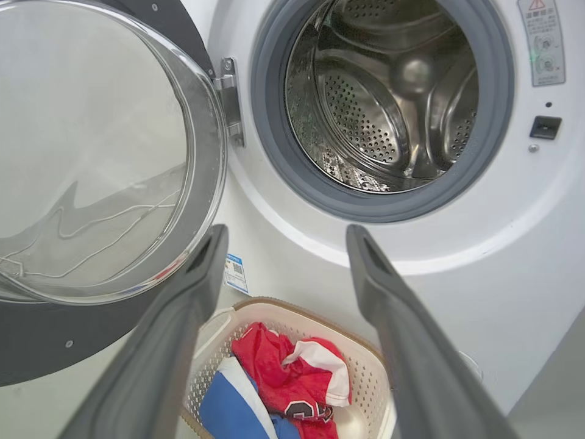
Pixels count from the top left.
farther from camera (the surface at (333, 105) vs the surface at (273, 420)): surface at (333, 105)
the surface at (502, 285) camera range (cm): 38.0
deeper object, the surface at (536, 69) vs the surface at (197, 36): surface at (197, 36)
